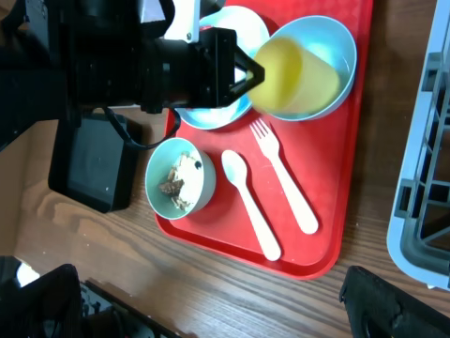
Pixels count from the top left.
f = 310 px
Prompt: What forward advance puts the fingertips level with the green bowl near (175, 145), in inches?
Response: Approx. 14.8 in.

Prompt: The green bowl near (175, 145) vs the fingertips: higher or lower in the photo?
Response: Higher.

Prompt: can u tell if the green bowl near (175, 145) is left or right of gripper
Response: Left.

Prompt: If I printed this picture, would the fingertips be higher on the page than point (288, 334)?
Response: Yes.

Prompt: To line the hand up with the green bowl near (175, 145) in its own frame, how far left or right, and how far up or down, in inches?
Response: 2.3 in left, 3.7 in down.

